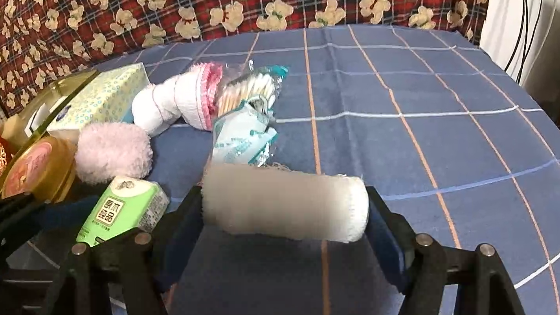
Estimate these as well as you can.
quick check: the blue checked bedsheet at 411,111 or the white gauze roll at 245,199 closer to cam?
The white gauze roll.
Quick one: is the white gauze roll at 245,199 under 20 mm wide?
No.
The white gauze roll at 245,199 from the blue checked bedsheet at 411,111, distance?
8 in.
